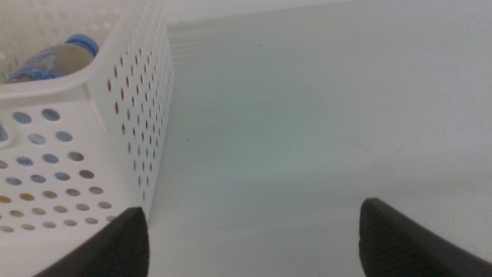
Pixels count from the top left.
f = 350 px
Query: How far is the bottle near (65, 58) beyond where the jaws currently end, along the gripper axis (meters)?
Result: 0.20 meters.
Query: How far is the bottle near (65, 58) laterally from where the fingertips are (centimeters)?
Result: 16 centimeters to the left, more or less.
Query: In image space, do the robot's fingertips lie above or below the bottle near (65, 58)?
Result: In the picture, the robot's fingertips are below the bottle near (65, 58).
